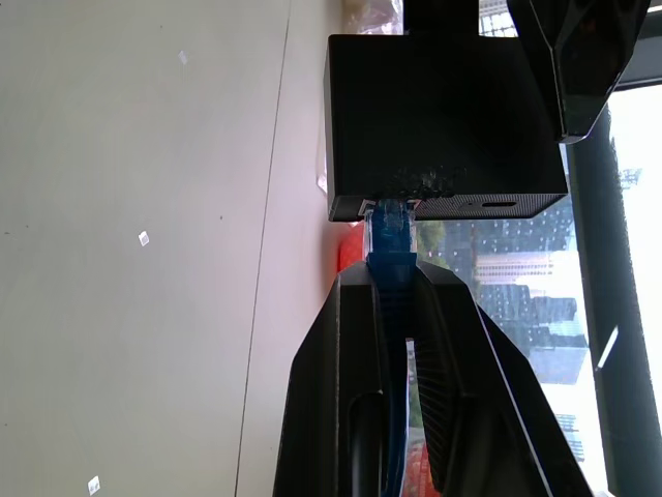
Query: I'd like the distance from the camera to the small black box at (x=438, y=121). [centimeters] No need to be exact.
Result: The camera is 10 cm from the small black box at (x=438, y=121).
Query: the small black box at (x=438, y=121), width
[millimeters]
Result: Maybe 55 mm.
